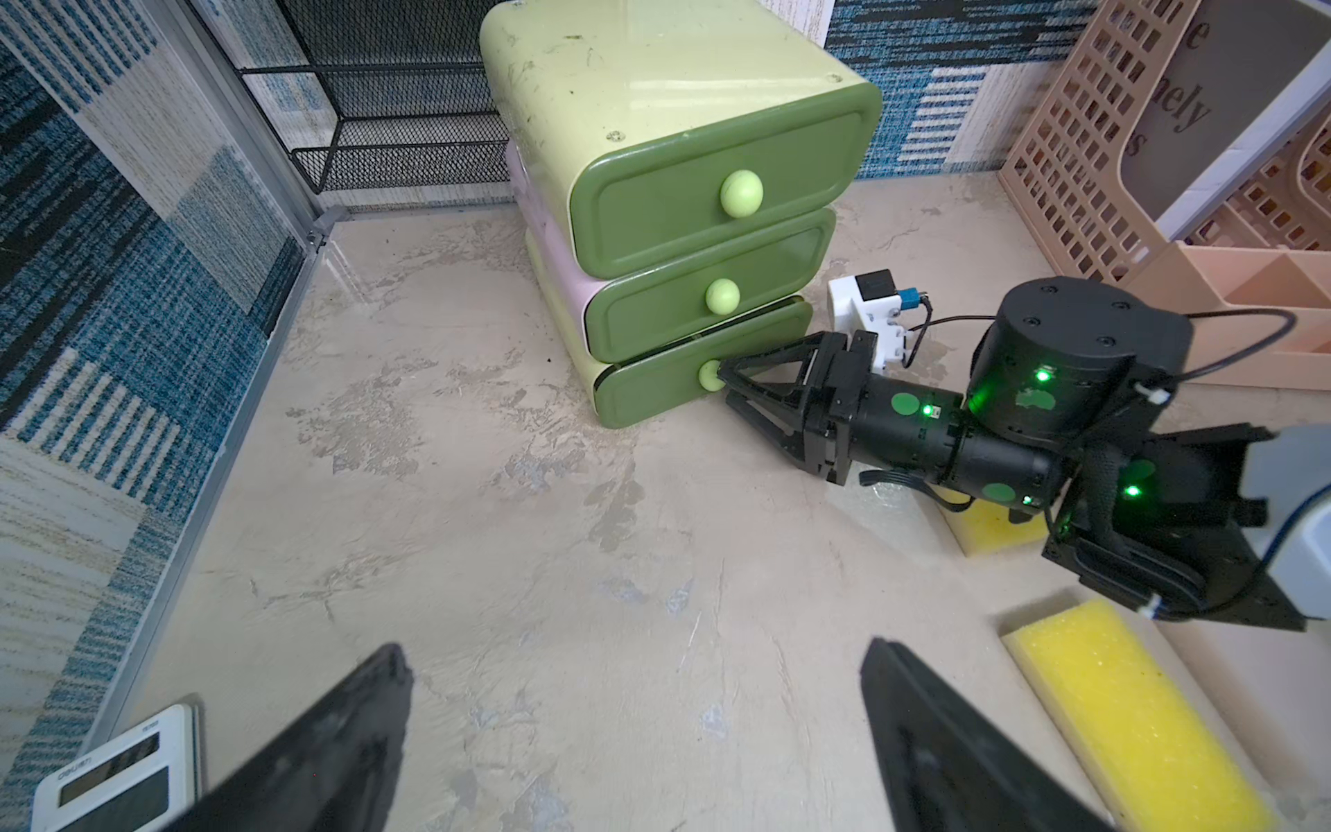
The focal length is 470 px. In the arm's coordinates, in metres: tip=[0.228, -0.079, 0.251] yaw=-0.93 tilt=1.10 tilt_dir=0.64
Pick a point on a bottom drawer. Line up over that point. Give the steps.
Bottom drawer: pixel (649, 392)
Going straight down, the gripper lands at: (642, 736)
Offset right in the picture: about 0.006 m
Offset up in the picture: about 0.217 m
Picture right, in the arm's axes = (cos(yaw), sin(yaw)) = (cos(-0.93), sin(-0.93)) = (0.598, -0.802)
Picture up, in the arm's axes = (-sin(yaw), cos(yaw)) = (0.802, 0.598)
Move = offset right * picture right + offset up * picture up = 0.006 * (0.598, -0.802) + 0.217 * (0.802, 0.598) = (0.178, 0.125) m
New position = tip + move = (0.228, -0.079) + (0.178, 0.125) = (0.406, 0.046) m
Distance to move = sqrt(0.178^2 + 0.125^2) = 0.218 m
Lined up before the move (within 0.02 m)? 0.218 >= 0.02, so no
